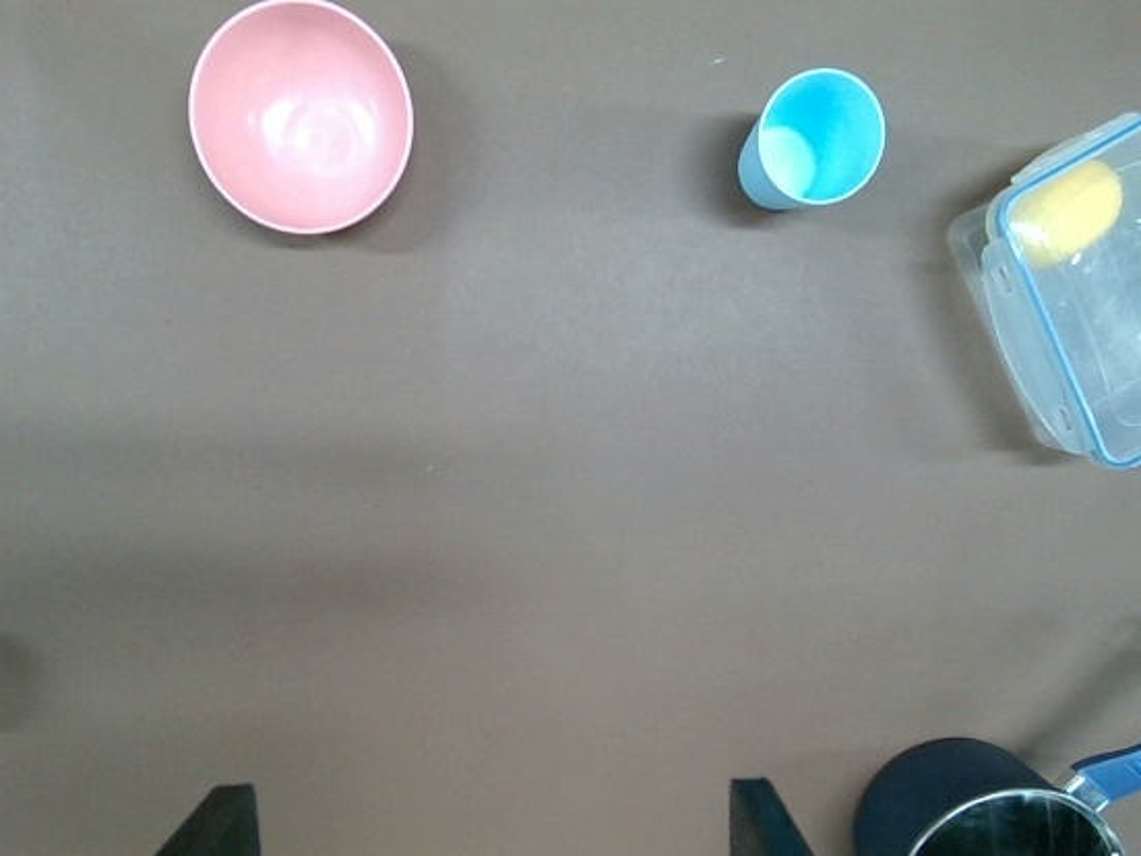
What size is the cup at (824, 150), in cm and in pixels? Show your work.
Physical span ~ 8.4 cm
Opposite edges: (760, 114), (870, 176)
Span in pixels = sqrt((870 - 760)**2 + (176 - 114)**2) = 126 px
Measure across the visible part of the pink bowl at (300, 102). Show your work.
Physical span ~ 13.4 cm
Opposite edges: (189, 116), (412, 116)
Span in pixels = 412 - 189 = 223 px
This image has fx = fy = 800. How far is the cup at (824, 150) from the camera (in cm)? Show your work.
Depth = focal length * physical span / span in pixels = 800 * 8.4 / 126 = 53.3 cm
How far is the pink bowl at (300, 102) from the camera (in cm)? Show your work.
Depth = focal length * physical span / span in pixels = 800 * 13.4 / 223 = 48.1 cm
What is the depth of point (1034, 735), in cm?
63.3
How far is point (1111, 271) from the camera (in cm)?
51.1
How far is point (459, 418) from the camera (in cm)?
57.0
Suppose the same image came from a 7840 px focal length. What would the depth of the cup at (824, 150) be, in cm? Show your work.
Depth = focal length * physical span / span in pixels = 7840 * 8.4 / 126 = 522.7 cm
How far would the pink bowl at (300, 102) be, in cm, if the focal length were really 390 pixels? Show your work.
Depth = focal length * physical span / span in pixels = 390 * 13.4 / 223 = 23.4 cm
